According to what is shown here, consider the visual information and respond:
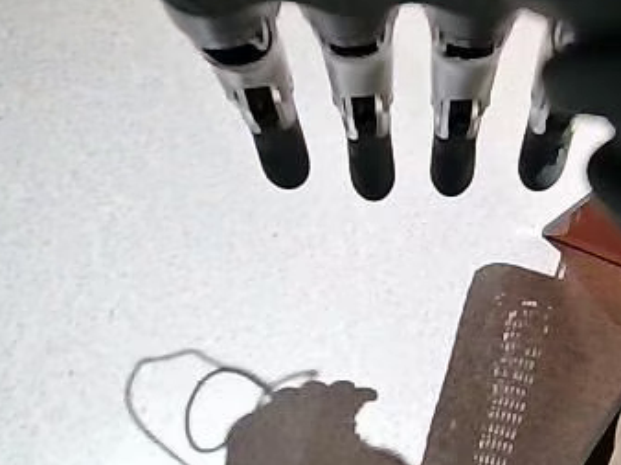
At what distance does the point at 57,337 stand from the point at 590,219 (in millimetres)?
492

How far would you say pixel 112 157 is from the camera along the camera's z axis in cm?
57.1

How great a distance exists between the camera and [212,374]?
48.9 centimetres

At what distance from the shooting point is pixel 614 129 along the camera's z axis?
0.062 metres

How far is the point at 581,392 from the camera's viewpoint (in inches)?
19.93

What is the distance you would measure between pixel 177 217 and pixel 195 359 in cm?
13.3

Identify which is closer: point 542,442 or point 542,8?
point 542,8

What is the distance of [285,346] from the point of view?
50.5cm

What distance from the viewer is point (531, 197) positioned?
607mm

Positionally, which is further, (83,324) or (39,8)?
(39,8)

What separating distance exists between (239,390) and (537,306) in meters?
0.299

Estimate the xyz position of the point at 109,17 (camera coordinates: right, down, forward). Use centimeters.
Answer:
(-19.2, -20.3, 64.3)

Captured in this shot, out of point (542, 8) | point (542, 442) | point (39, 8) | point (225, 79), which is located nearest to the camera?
point (542, 8)

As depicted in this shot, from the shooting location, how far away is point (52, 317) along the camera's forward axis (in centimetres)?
49.8

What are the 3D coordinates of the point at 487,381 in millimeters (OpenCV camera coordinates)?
(164, 137, 504)

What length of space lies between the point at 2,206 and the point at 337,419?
13.30 inches

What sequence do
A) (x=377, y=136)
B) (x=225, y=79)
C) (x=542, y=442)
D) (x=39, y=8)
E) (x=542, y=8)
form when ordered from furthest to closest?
(x=39, y=8) > (x=542, y=442) > (x=377, y=136) > (x=225, y=79) > (x=542, y=8)

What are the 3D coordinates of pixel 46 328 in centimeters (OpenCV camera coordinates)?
(-21.4, 8.1, 49.4)

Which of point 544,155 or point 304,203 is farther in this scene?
point 304,203

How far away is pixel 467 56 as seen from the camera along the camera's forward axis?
0.146 meters

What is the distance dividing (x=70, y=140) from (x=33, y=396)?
9.19 inches

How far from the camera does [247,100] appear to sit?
0.149 metres

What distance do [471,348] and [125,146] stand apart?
37.0 centimetres
